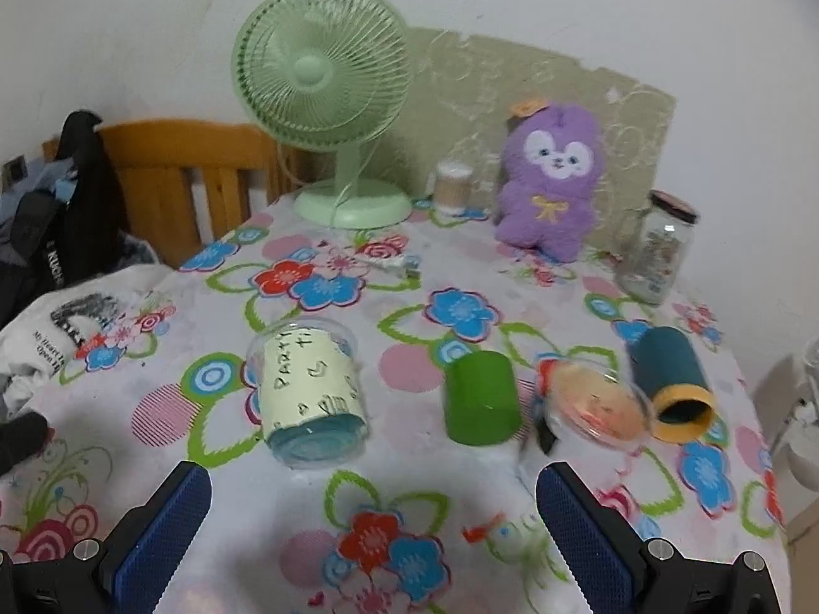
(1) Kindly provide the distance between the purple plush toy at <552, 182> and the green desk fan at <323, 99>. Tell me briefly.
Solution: Best guess: 293 mm.
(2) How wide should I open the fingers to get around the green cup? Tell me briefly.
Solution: 50 mm
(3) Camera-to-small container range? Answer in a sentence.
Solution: I'd estimate 523 mm.
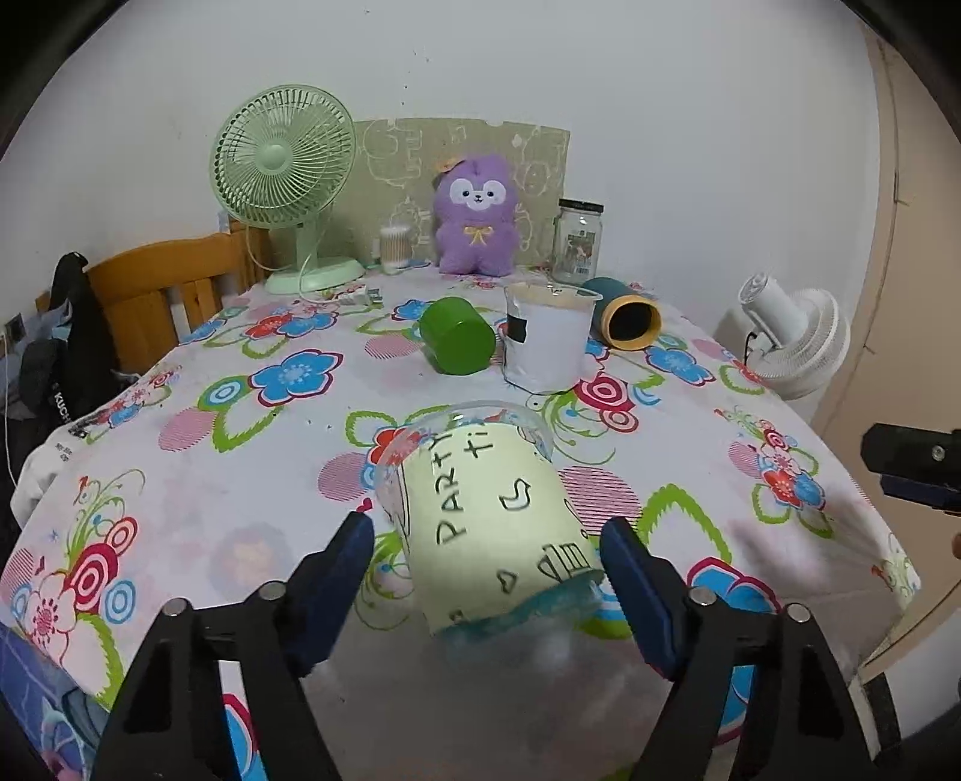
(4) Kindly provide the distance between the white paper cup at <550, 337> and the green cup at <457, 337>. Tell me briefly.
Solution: Best guess: 69 mm.
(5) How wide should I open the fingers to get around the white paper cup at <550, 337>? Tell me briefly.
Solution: 62 mm
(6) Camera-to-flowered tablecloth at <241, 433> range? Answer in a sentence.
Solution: I'd estimate 217 mm.
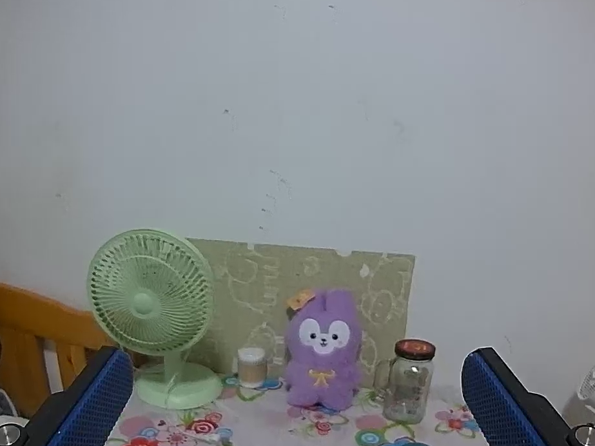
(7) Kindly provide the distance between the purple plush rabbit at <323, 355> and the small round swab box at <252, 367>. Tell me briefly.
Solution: Best guess: 157 mm.
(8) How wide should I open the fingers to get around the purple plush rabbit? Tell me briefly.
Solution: 136 mm
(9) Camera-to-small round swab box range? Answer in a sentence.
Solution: I'd estimate 746 mm.
